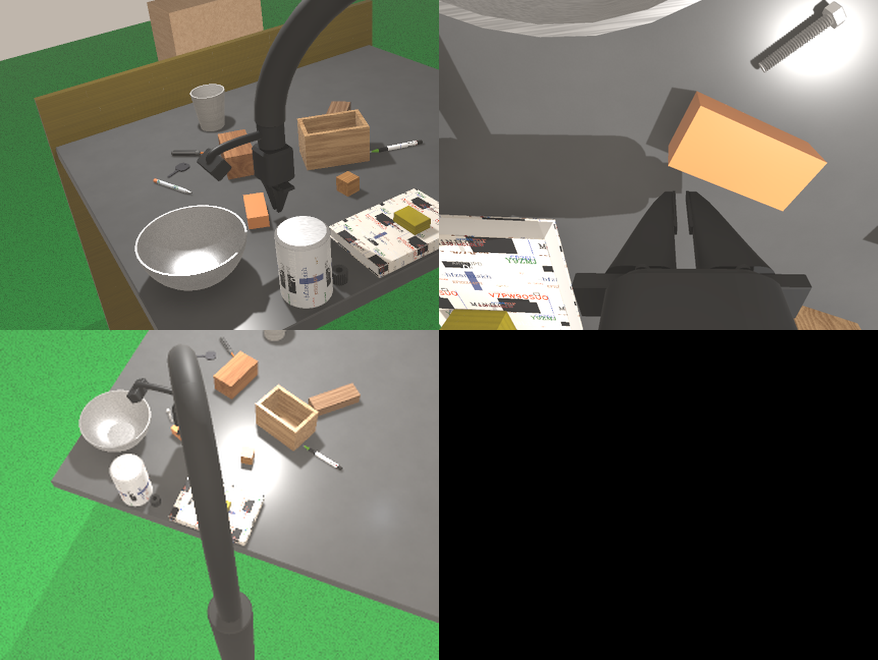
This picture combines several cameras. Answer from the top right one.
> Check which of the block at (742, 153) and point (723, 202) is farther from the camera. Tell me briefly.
point (723, 202)
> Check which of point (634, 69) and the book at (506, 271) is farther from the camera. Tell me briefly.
the book at (506, 271)
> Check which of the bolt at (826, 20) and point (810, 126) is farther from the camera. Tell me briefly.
point (810, 126)
